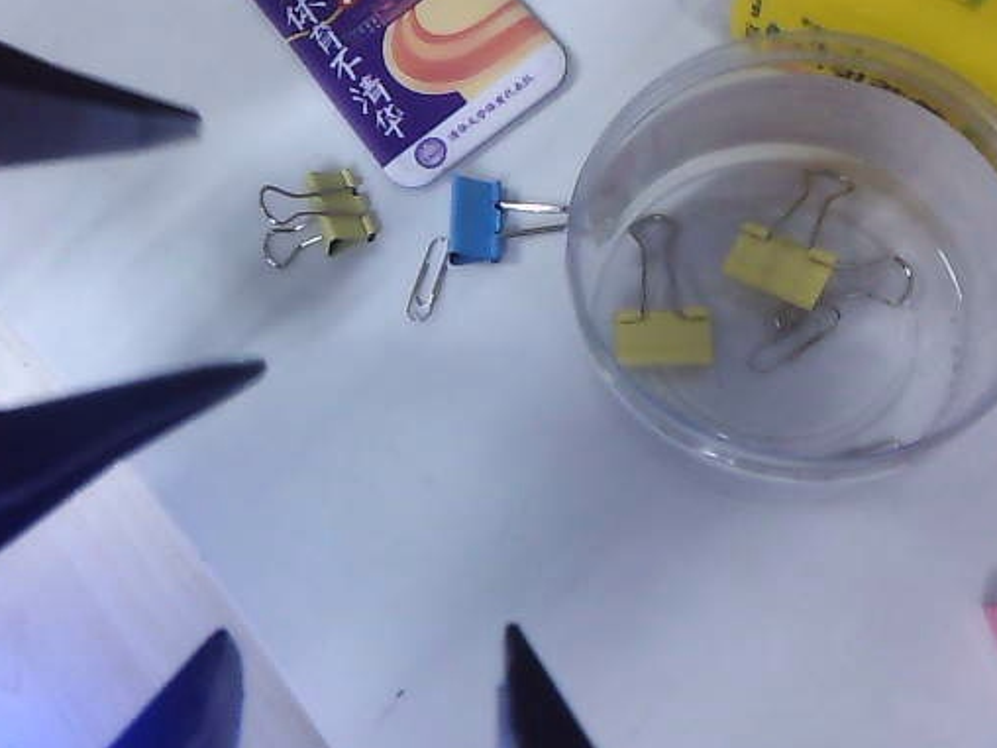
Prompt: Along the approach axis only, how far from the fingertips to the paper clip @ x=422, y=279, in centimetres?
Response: It's 17.4cm.

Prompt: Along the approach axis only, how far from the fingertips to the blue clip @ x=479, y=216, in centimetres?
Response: It's 17.9cm.

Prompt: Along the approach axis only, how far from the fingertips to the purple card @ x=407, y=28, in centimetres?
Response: It's 23.8cm.

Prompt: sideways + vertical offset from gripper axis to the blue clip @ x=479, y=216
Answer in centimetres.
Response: Move 1.2cm to the right and 4.0cm down.

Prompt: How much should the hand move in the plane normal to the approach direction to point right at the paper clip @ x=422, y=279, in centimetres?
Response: It's 0.6cm to the left and 5.9cm down.

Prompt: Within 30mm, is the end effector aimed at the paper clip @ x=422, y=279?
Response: no

